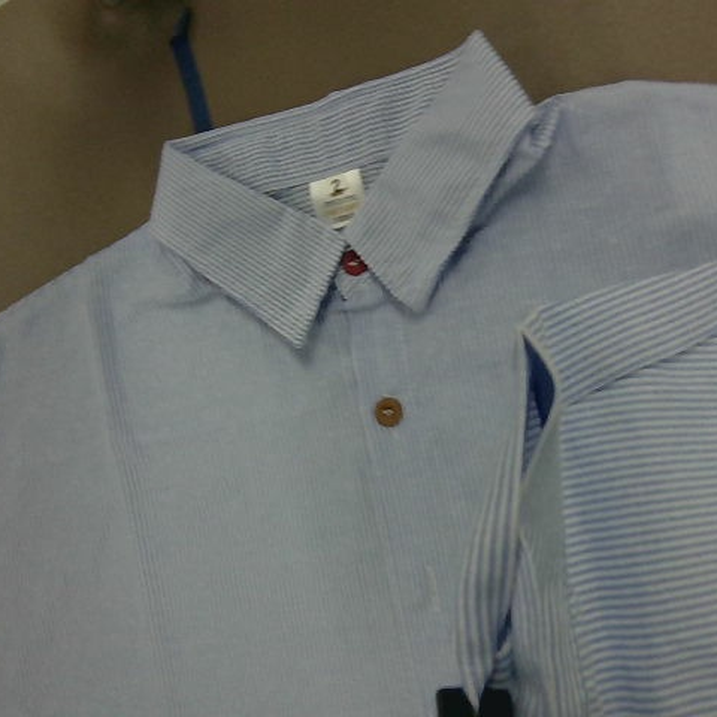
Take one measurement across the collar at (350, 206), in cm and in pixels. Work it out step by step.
Real span ≈ 16.3 cm
Opposite edges: (188, 264), (512, 149)
Span in the image = √((512 - 188)² + (264 - 149)²) = 344 px
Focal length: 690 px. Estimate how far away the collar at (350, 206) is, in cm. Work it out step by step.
Depth = focal length × real span / span in the image = 690 × 16.3 / 344 = 32.7 cm
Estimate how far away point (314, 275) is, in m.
0.324
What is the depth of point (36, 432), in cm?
36.7
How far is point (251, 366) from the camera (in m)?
0.334
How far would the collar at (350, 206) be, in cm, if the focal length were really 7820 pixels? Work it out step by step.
Depth = focal length × real span / span in the image = 7820 × 16.3 / 344 = 370.5 cm
